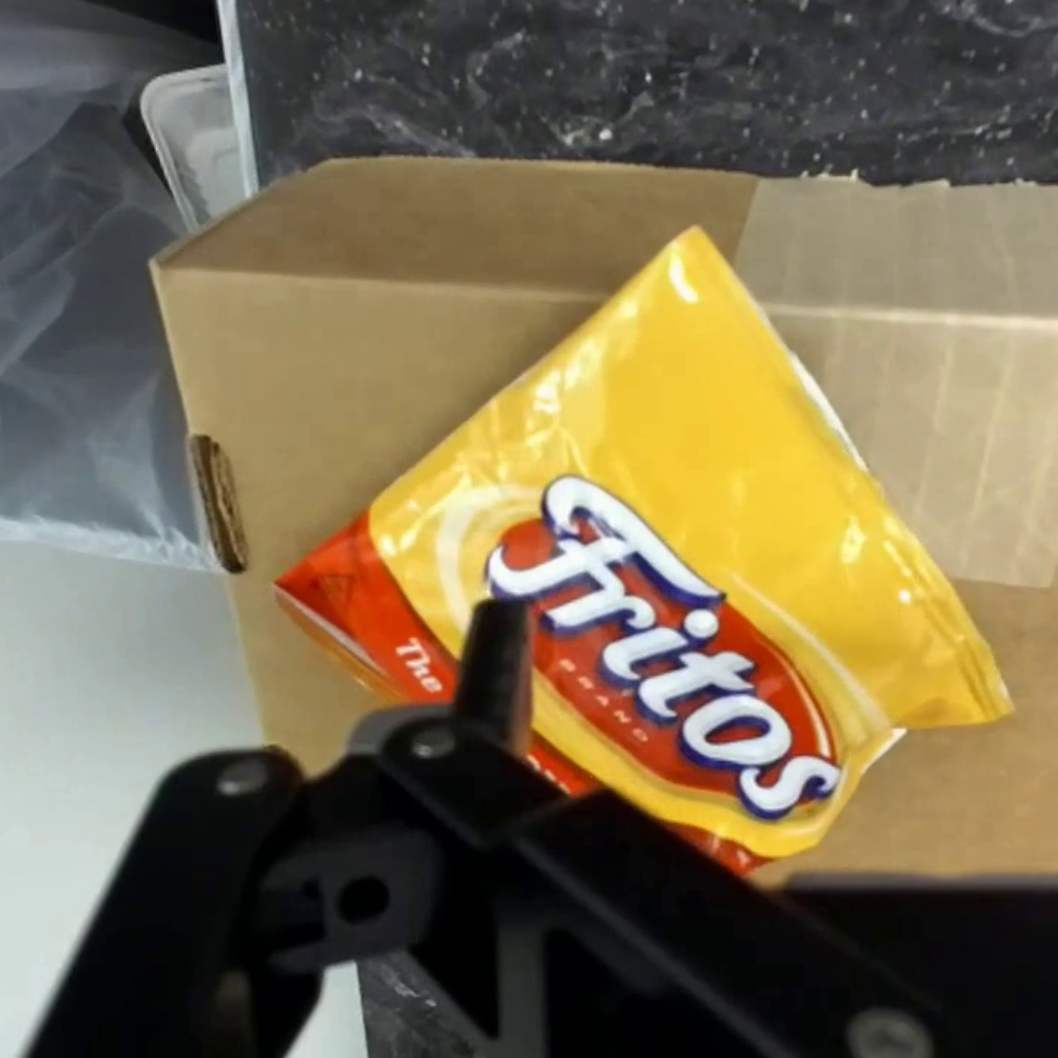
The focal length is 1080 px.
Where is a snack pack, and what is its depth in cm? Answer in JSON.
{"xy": [651, 497], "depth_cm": 21.8}
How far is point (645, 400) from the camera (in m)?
0.212
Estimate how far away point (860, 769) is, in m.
0.228
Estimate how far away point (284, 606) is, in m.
0.274
